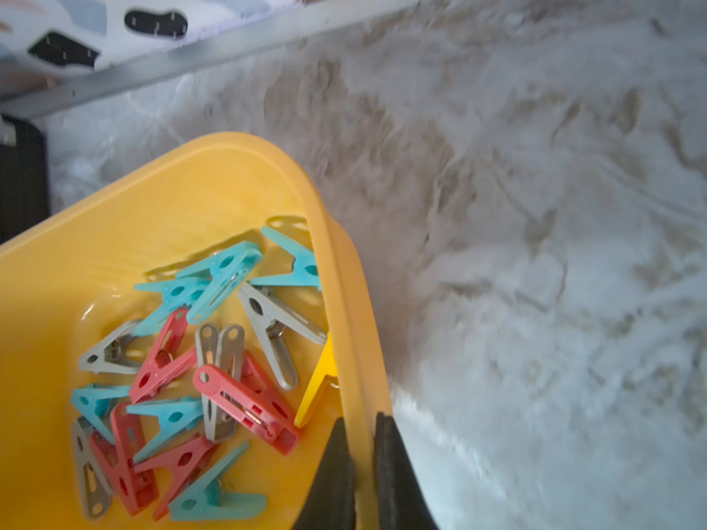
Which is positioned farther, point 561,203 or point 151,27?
point 151,27

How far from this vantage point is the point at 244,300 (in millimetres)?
162

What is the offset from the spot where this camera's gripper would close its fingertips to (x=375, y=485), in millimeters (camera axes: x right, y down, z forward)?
(1, 0, -22)

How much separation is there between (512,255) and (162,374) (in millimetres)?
202

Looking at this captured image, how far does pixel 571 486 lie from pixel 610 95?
0.17 meters

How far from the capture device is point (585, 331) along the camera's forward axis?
0.14 m

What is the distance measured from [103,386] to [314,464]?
153 mm

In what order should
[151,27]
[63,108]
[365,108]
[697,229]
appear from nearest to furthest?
[697,229]
[365,108]
[151,27]
[63,108]

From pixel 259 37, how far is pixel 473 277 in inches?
7.67

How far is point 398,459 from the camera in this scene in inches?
2.89

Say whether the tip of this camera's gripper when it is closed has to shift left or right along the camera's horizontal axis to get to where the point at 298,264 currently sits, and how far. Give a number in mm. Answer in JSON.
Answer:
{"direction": "left", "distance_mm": 32}

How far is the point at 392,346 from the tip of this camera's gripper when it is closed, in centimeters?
7.4

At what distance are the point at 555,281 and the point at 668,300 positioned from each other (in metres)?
0.04

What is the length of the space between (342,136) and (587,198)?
129 mm

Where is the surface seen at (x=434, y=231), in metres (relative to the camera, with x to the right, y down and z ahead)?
(0.044, -0.017, 0.158)

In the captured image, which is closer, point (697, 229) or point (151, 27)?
point (697, 229)

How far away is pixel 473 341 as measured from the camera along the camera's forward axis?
152mm

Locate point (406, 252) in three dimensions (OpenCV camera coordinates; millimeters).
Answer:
(30, -6, 163)

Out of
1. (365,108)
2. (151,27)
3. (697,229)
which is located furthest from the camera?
(151,27)

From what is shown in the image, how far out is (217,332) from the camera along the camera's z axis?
0.564 feet

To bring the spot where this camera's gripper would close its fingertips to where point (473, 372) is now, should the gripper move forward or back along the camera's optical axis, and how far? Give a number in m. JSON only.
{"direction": "forward", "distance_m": 0.057}

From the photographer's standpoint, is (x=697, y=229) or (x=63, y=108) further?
(x=63, y=108)

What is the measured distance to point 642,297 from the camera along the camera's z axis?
127 mm

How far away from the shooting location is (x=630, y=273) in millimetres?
128

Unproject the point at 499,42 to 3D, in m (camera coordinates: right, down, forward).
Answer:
(0.073, -0.103, 0.145)

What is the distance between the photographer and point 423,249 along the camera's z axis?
160 mm

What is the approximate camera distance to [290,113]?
187 mm
